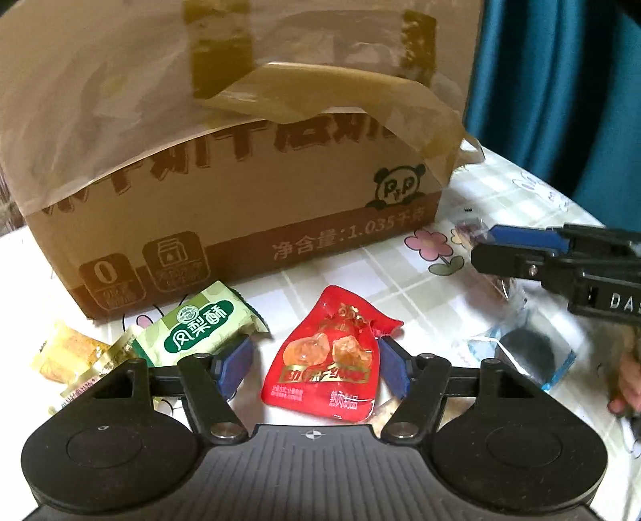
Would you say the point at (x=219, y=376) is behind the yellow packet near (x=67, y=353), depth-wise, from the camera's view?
no
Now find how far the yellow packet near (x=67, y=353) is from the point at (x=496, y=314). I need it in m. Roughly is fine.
roughly 0.31 meters
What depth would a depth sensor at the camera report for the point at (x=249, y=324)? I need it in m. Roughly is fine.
roughly 0.16 meters
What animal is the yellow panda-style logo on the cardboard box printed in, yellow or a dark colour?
It isn't yellow; the panda logo is dark.
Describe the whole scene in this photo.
A black gripper with blue pads on its fingers reaches over a table with a pale checked, flower-patterned cloth, where several small snack packets lie. A brown cardboard box with Chinese print and a panda logo stands behind them. Part of another black gripper and some fingers show at the right, with a teal curtain in the background.
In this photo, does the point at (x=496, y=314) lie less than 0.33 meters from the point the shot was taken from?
yes
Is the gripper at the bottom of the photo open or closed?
Open
